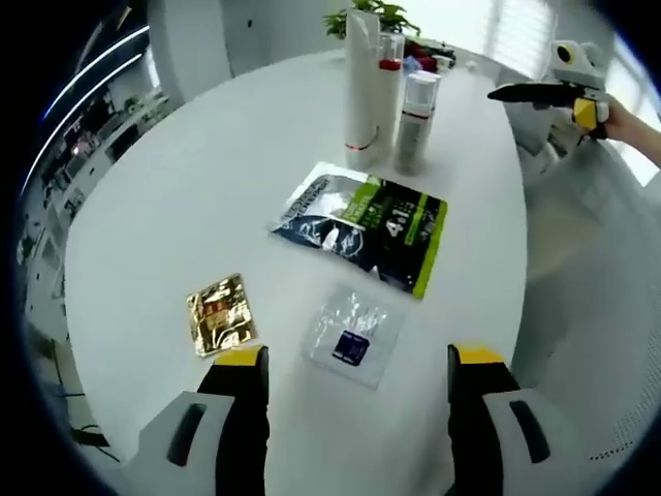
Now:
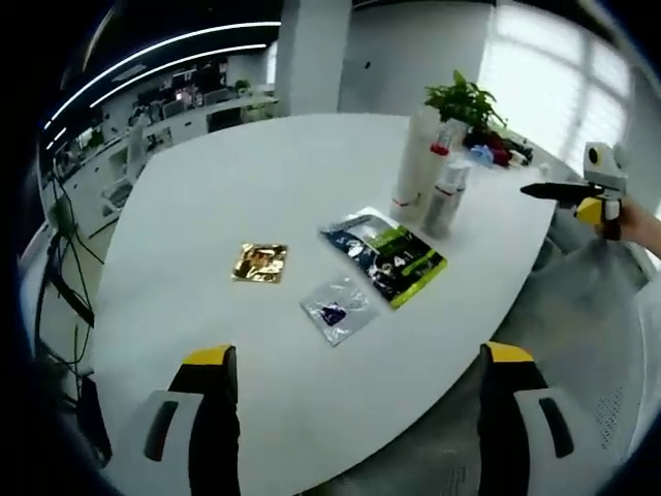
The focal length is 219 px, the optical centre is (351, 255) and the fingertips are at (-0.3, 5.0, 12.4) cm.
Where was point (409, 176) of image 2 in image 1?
[362, 107]
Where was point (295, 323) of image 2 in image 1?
[312, 385]
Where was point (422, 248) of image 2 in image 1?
[411, 196]
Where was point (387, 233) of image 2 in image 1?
[359, 192]
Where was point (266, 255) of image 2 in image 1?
[221, 303]
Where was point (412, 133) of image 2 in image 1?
[354, 53]
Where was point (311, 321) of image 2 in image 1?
[330, 372]
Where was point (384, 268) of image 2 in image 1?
[381, 246]
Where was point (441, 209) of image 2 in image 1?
[417, 138]
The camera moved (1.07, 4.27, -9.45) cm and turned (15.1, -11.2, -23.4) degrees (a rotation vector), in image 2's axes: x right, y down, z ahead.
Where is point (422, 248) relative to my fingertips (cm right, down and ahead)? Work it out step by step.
Same point in image 1: (411, 196)
Lens distortion: small
Corrected for the turn = (411, 196) rotated by (-15.1, 11.2, 23.4) degrees = (466, 291)
Disparity in x = 466 − 422 = 44 px
Pixels from centre = 466 − 351 = 115 px
Depth = (focal length × move right − pixels from centre × move ahead) / disparity = (219 × 1.07 − 115 × (-9.45)) / 44 = (234.33 − (-1086.75)) / 44 = 1321.08 / 44 = 30.0 cm
Right of the camera ≈ 10.1 cm
Down from the camera ≈ -0.9 cm
Offset = (right, down, depth) − fingertips = (10.1, -0.9, 30.0) − (-0.3, 5.0, 12.4) = (10.4, -5.9, 17.6) cm
Between the fingers? no
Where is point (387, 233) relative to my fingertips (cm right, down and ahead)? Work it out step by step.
Same point in image 1: (359, 192)
Lens distortion: small
Corrected for the turn = (359, 192) rotated by (-15.1, 11.2, 23.4) degrees = (414, 266)
Disparity in y = 266 − 233 = 33 px
Pixels from centre = 266 − 255 = 11 px
Depth = (focal length × move down − pixels from centre × move ahead) / disparity = (219 × 4.27 − 11 × (-9.45)) / 33 = (935.13 − (-103.95)) / 33 = 1039.08 / 33 = 31.5 cm
Right of the camera = (x − centre x) × depth / focal length = (387 − 351) × 31.5 / 219 = 5.2 cm
Down from the camera = (y − centre y) × depth / focal length = (233 − 255) × 31.5 / 219 = -3.2 cm
Offset = (right, down, depth) − fingertips = (5.2, -3.2, 31.5) − (-0.3, 5.0, 12.4) = (5.5, -8.2, 19.1) cm
Between the fingers? no
